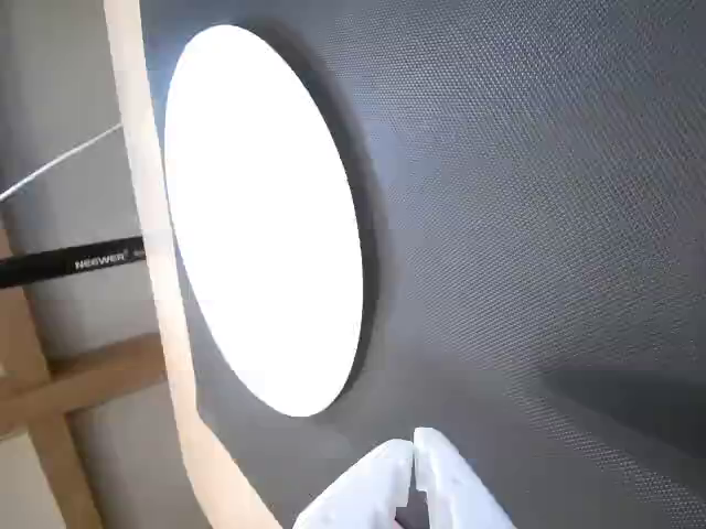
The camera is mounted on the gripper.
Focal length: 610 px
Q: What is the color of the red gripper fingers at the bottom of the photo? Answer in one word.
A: White.
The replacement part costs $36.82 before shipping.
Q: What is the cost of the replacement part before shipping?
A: $36.82
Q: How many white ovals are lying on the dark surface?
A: There is one white oval.
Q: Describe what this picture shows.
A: A bright white oval disc lies on a dark textured surface with a light wooden edge, with the tips of a gripper at the bottom.
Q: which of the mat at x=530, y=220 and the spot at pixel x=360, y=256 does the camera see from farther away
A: spot at pixel x=360, y=256
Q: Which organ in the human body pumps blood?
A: The heart
